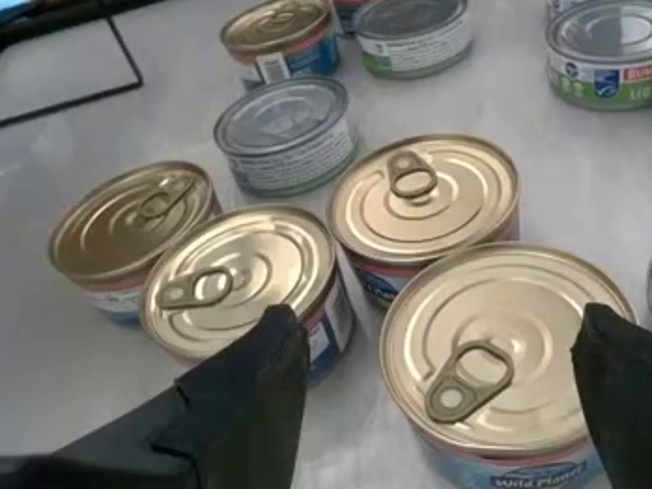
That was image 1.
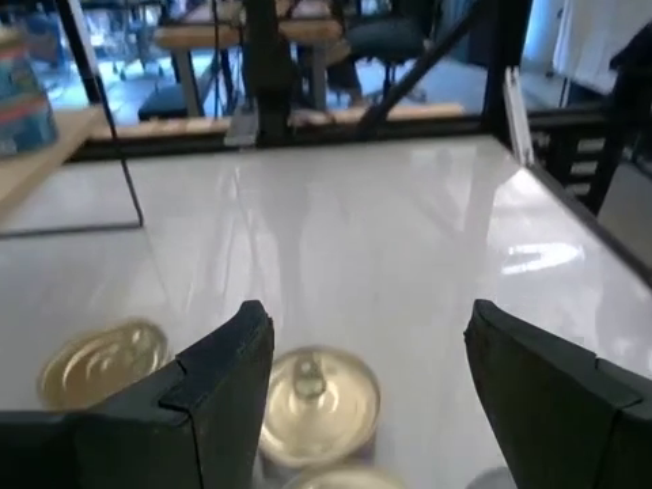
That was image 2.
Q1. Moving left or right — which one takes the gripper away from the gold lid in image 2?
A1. right

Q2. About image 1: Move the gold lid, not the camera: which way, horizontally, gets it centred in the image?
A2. left

